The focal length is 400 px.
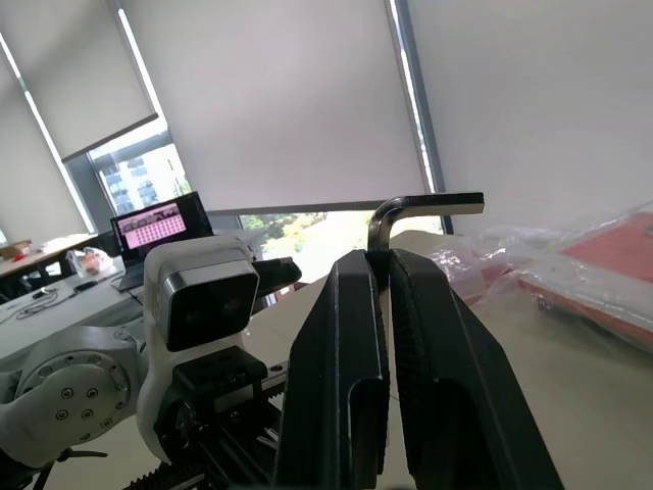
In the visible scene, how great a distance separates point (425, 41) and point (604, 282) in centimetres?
62.8

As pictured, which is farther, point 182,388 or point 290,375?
point 182,388

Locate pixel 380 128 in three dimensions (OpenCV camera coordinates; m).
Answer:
(0.137, -0.286, 0.993)

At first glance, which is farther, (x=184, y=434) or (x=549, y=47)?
(x=549, y=47)

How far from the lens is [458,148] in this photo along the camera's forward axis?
86.4cm

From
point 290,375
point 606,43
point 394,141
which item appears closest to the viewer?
point 290,375

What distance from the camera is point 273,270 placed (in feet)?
0.737

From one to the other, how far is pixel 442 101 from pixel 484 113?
0.099 metres

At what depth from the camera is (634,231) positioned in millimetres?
468

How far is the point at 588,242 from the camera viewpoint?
475 millimetres

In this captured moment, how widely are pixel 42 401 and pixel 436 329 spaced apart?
23.2 cm

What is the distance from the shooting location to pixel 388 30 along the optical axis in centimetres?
87.1

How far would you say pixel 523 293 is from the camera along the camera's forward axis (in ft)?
1.668

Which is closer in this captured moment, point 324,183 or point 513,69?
point 513,69

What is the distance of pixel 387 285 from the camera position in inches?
3.84

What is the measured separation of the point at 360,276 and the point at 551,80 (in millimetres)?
750

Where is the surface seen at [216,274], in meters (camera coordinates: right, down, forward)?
(-0.045, 0.012, 0.169)

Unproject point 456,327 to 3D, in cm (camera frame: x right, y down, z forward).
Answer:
(2.2, 1.4, 6.8)

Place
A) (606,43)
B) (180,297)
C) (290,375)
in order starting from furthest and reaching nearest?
(606,43) > (180,297) > (290,375)

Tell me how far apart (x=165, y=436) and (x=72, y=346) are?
0.316 ft

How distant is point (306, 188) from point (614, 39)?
0.880 meters

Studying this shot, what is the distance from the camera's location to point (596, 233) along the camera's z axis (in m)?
0.487

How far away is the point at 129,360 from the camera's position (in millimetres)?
238
